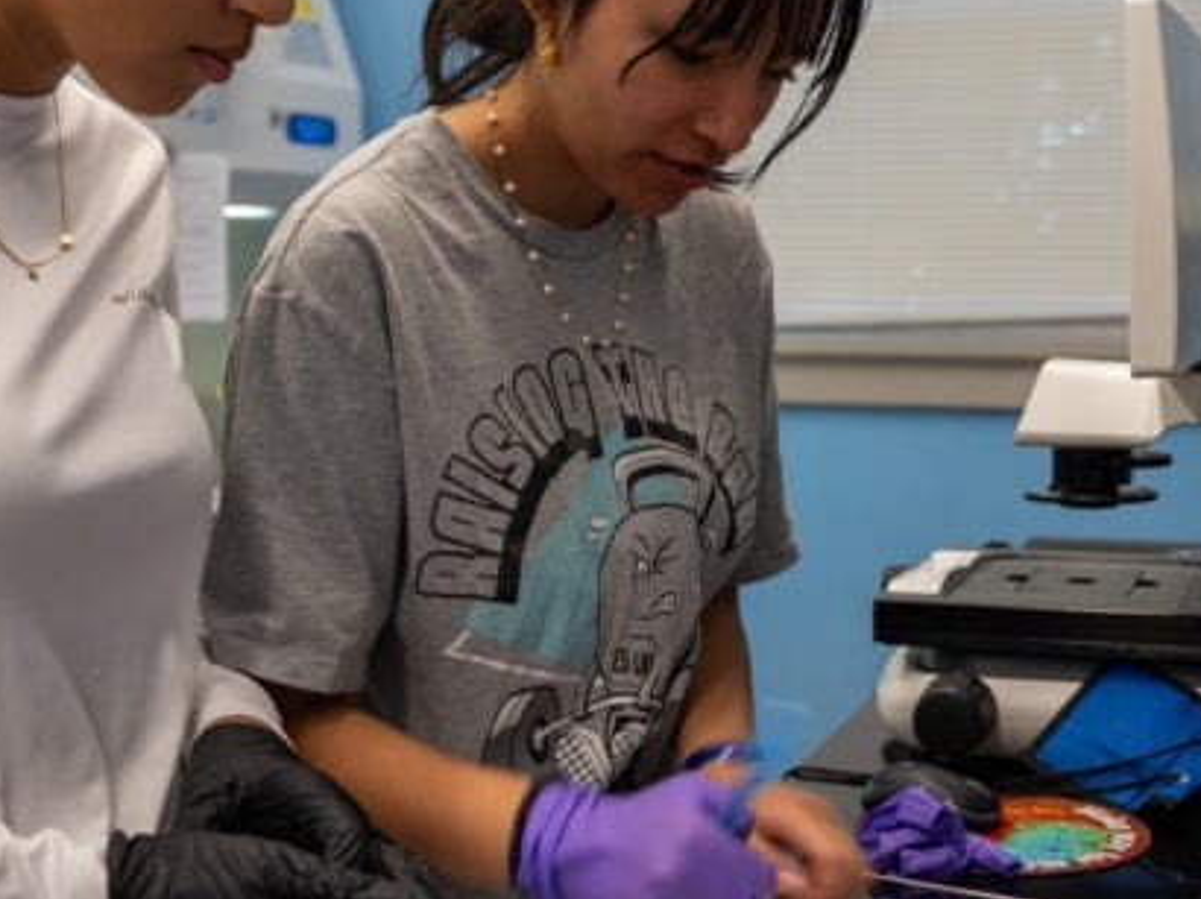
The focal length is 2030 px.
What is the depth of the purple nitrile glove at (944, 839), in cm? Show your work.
Endpoints: (862, 851), (1019, 861)
Real size ~ 9.7 cm
Size in pixels = sqrt((1019 - 862)**2 + (861 - 851)**2) = 157 px
Distance from the camera = focal length * real size / size in pixels = 2030 * 9.7 / 157 = 125.4 cm
